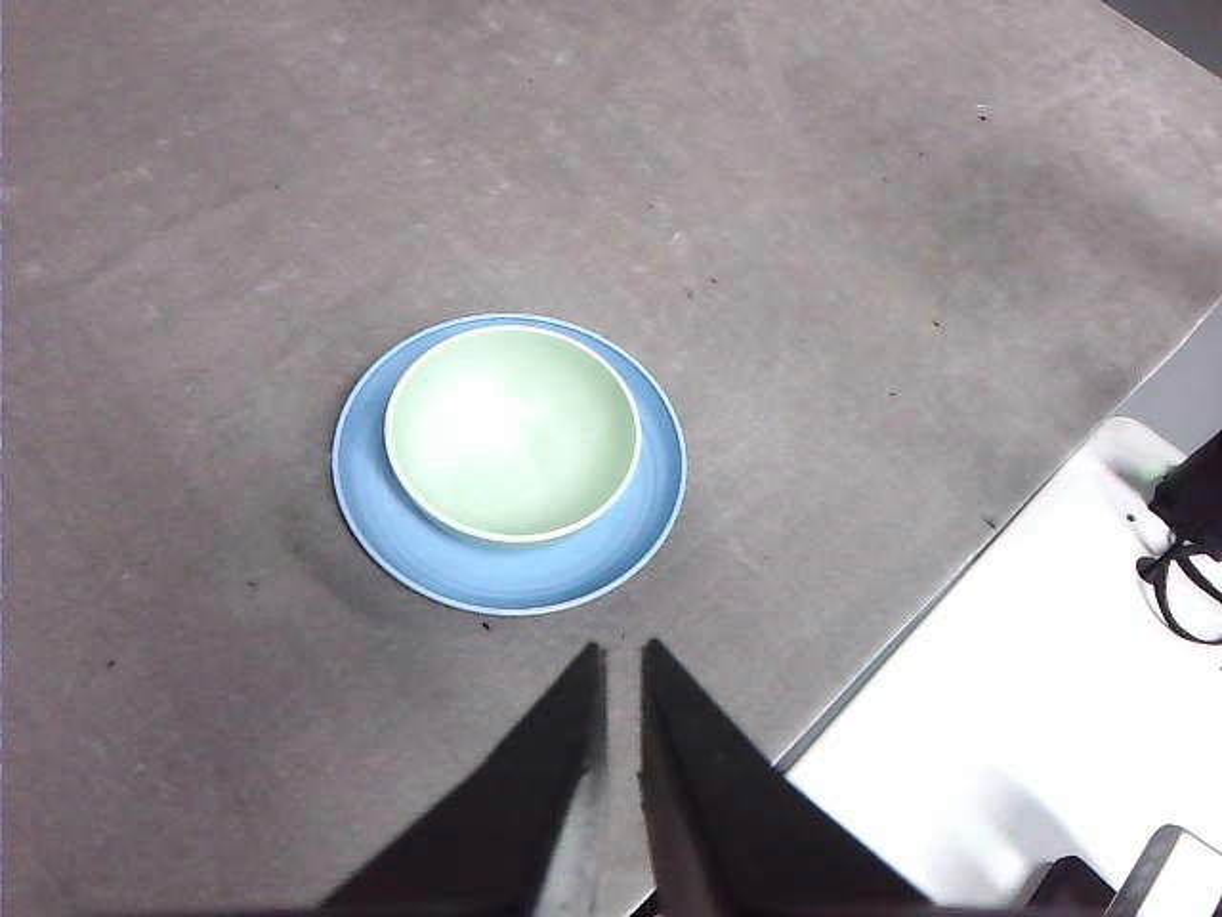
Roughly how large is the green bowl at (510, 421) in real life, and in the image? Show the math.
True span ≈ 14.7 cm
Edges: (384, 433), (640, 433)
Apparent span = 640 - 384 = 256 px
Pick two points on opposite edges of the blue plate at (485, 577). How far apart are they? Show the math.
True span ≈ 20.4 cm
Edges: (333, 465), (686, 465)
Apparent span = 686 - 333 = 353 px
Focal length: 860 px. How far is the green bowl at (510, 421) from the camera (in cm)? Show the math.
Distance from the camera = focal length × true span / apparent span = 860 × 14.7 / 256 = 49.4 cm
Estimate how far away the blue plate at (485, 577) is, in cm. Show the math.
Distance from the camera = focal length × true span / apparent span = 860 × 20.4 / 353 = 49.7 cm
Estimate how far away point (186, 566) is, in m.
0.460
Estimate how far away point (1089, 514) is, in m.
0.561
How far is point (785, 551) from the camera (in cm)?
51.8
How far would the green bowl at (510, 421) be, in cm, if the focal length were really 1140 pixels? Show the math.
Distance from the camera = focal length × true span / apparent span = 1140 × 14.7 / 256 = 65.5 cm
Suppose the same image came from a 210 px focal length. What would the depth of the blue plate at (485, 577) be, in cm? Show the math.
Distance from the camera = focal length × true span / apparent span = 210 × 20.4 / 353 = 12.1 cm
